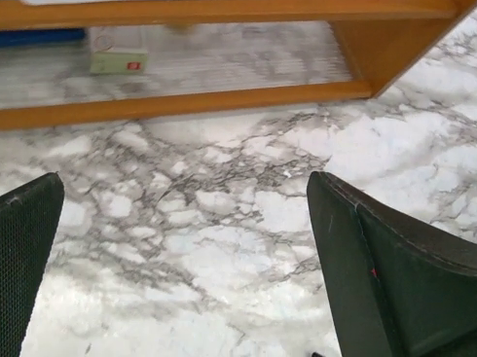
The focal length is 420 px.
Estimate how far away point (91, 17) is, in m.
0.28
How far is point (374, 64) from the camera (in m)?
0.47
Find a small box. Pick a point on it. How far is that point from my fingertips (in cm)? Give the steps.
Where the fingertips would meet: pixel (184, 181), depth: about 14.9 cm
Small box: pixel (117, 41), depth: about 40.3 cm
Ahead = object depth - fingertip depth = 40.3 - 14.9 = 25.4 cm
Right of the fingertips: about -7.7 cm
Down from the fingertips: about -10.2 cm
Distance = sqrt(ahead^2 + right^2 + down^2) = sqrt(25.4^2 + (-7.7)^2 + (-10.2)^2) = 28.4 cm
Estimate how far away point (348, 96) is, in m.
0.47
